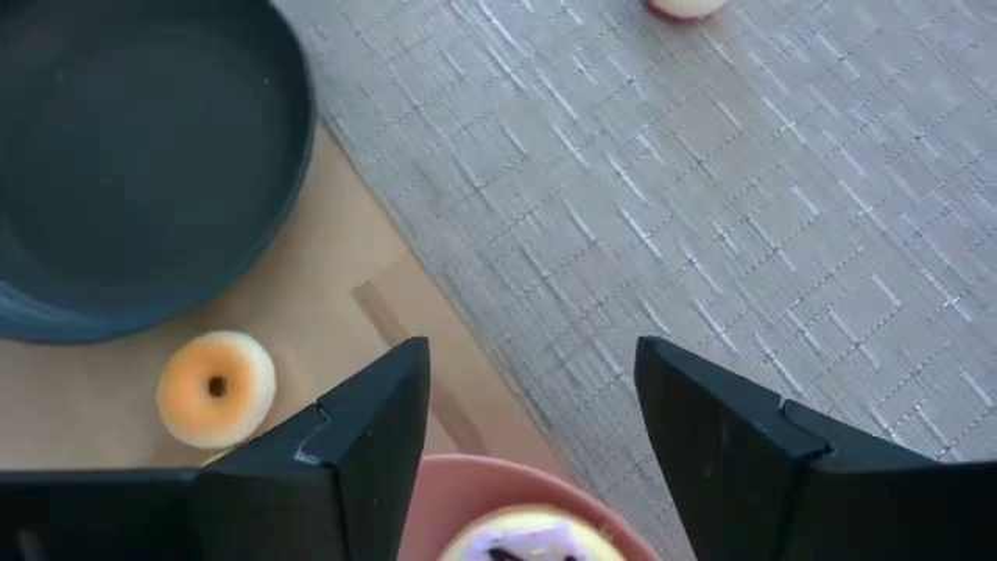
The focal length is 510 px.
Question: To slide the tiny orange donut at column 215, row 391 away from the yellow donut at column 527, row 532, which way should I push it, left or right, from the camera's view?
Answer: left

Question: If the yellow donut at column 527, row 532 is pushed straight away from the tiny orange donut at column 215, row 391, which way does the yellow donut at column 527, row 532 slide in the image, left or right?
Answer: right

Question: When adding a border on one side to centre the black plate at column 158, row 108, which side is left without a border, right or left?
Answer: right

